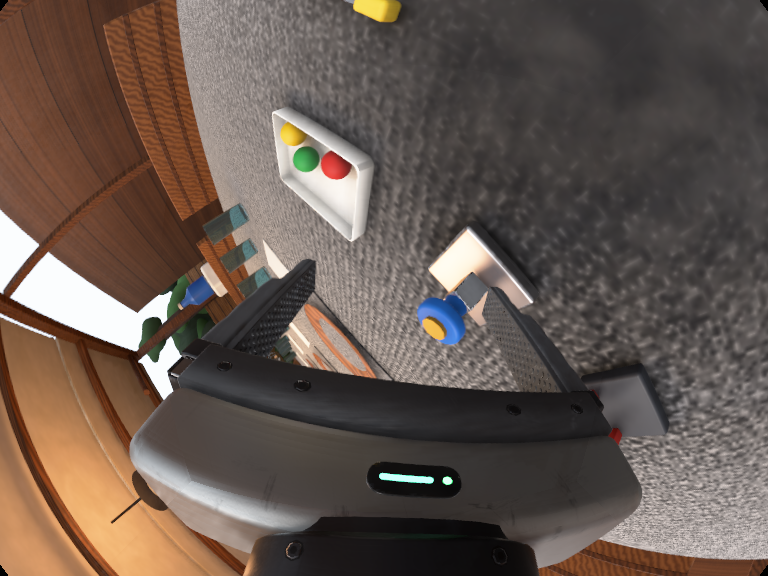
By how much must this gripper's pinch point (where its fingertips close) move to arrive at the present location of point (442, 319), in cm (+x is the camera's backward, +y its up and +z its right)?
(-1.5, -2.5, 3.4)

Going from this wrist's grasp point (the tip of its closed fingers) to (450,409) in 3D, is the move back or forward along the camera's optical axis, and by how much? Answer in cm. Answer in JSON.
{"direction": "back", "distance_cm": 13.9}

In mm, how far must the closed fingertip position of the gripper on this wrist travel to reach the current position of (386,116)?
161

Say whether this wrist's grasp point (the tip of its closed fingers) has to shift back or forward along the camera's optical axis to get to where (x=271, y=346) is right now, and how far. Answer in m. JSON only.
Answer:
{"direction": "back", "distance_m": 0.074}

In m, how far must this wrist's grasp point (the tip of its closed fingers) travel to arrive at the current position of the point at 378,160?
0.15

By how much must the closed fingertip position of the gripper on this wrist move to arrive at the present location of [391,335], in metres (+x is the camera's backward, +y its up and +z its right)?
(-0.349, -0.094, 0.002)

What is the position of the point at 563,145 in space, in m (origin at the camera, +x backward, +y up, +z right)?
(-0.141, 0.091, 0.115)

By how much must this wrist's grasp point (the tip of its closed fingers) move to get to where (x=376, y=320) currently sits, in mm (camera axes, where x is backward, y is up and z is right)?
(-358, -65, -28)

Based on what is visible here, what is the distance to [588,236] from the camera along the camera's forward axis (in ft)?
0.54

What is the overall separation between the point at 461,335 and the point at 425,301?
4.1 cm

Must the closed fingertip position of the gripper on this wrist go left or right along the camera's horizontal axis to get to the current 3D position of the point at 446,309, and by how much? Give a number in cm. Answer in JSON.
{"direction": "right", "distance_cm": 3.6}

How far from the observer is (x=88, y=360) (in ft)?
7.37

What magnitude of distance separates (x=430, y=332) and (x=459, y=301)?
1.44 inches

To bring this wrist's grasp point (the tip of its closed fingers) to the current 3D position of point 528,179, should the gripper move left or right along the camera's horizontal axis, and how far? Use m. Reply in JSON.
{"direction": "right", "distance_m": 0.091}

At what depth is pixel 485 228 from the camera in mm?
236

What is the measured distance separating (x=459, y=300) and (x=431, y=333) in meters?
0.04

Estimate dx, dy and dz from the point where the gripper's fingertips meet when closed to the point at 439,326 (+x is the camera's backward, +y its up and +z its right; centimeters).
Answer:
(-1.7, -3.1, 3.2)

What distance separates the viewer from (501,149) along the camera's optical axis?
177 millimetres

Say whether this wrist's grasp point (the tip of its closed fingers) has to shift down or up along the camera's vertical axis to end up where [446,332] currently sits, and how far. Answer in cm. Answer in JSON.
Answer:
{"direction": "down", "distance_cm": 3.7}

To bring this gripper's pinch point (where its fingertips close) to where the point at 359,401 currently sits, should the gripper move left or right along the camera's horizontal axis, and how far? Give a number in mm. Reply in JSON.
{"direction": "left", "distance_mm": 19}
